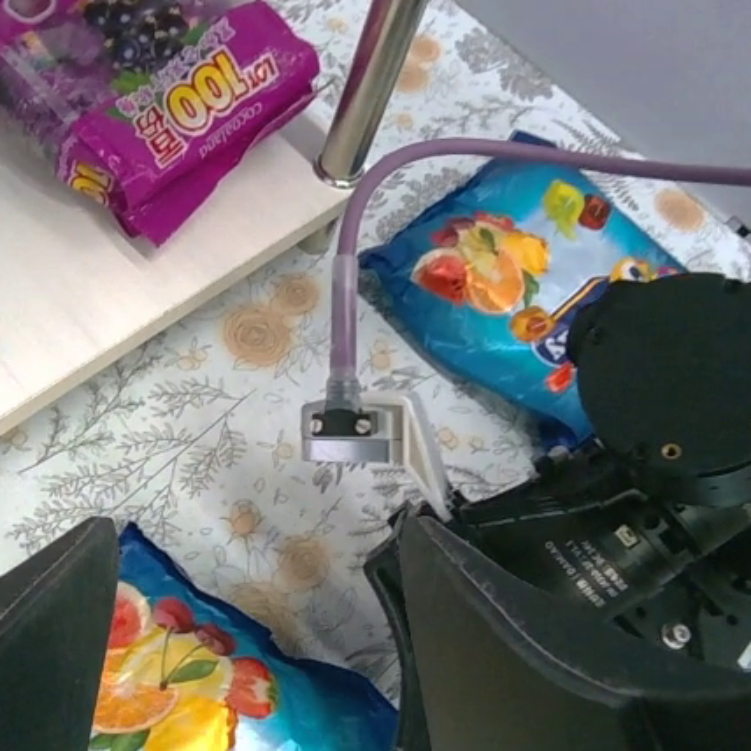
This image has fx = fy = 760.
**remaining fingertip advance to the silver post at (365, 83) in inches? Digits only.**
11.5

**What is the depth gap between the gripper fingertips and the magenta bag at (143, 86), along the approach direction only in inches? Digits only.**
11.0

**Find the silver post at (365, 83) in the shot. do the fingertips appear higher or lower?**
lower

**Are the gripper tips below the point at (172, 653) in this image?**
no

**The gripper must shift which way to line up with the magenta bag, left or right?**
left

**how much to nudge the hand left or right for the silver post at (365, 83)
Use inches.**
1.9 to the right

